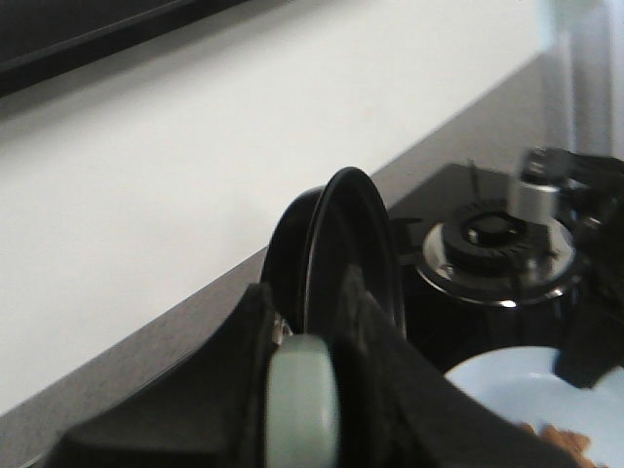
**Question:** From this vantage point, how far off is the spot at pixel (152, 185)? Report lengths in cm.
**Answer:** 55.2 cm

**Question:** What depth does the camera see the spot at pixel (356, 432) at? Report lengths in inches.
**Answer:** 3.3 in

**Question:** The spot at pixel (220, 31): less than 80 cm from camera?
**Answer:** yes

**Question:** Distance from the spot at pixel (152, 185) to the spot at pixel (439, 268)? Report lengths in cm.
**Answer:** 34.2 cm

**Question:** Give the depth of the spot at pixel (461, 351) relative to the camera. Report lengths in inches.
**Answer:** 17.6 in

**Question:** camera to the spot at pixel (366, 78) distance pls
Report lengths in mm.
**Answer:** 707 mm

